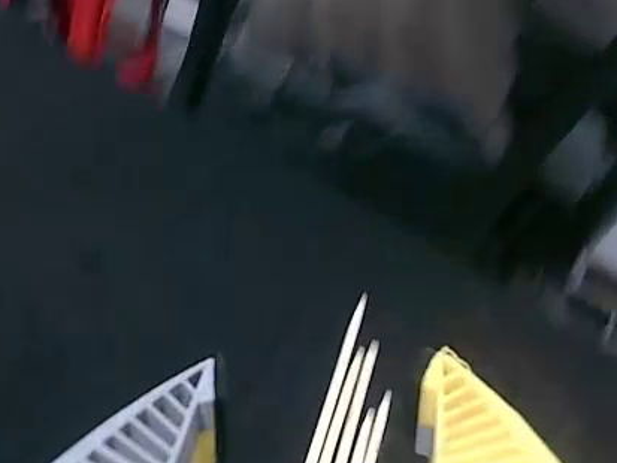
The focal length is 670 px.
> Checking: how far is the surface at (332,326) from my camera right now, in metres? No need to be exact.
The surface at (332,326) sits about 0.41m away.
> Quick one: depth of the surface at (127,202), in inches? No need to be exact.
The surface at (127,202) sits about 17in away.
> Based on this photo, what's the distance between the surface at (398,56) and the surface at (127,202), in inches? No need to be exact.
Around 15in.
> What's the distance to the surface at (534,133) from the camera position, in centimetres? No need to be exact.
Maybe 72cm.
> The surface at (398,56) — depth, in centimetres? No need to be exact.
Close to 72cm.
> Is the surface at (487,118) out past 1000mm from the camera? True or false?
false
